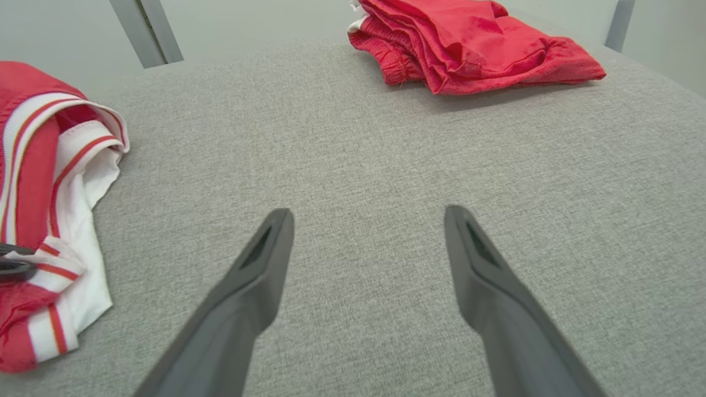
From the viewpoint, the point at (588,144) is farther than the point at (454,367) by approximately 8 centimetres.
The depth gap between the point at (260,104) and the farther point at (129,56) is 37 centimetres.
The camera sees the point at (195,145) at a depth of 27 centimetres.
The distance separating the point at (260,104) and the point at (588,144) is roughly 24 centimetres.
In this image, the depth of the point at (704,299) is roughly 17 centimetres.
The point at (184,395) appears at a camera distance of 6 centimetres.
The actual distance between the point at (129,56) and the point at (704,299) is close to 83 centimetres.
